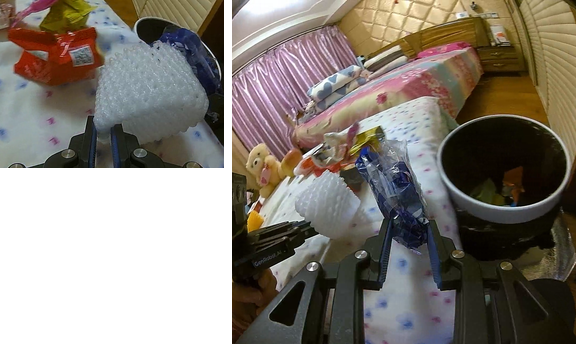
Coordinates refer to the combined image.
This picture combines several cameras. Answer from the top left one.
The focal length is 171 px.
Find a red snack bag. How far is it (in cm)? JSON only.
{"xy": [59, 56], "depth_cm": 12.8}
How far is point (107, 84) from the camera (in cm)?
11.5
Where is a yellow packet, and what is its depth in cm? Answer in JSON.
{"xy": [68, 13], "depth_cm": 17.3}
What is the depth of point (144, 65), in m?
0.116
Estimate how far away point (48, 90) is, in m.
0.156
